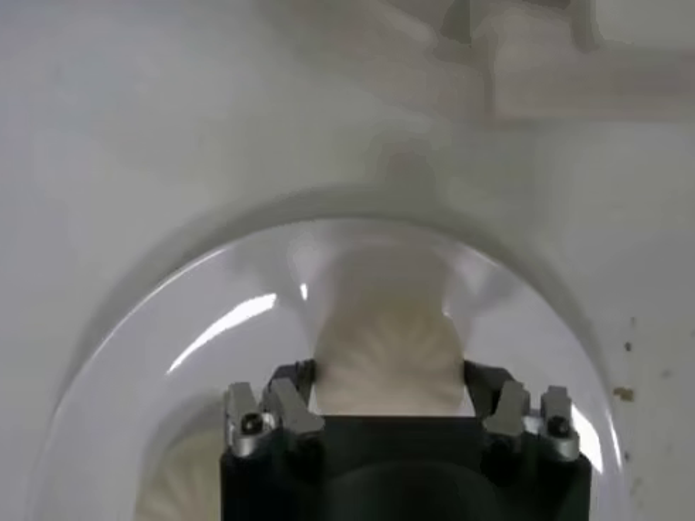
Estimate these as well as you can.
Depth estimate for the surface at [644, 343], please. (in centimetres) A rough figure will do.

Approx. 29 centimeters.

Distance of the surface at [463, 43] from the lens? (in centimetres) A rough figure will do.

Approx. 28 centimeters.

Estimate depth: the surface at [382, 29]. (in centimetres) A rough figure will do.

Approx. 28 centimeters.

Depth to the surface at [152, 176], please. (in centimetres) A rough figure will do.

Approx. 26 centimeters.

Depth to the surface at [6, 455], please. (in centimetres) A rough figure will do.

Approx. 26 centimeters.

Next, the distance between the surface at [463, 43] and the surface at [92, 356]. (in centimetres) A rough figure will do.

Approx. 27 centimeters.

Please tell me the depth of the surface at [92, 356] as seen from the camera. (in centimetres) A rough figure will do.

Approx. 24 centimeters.

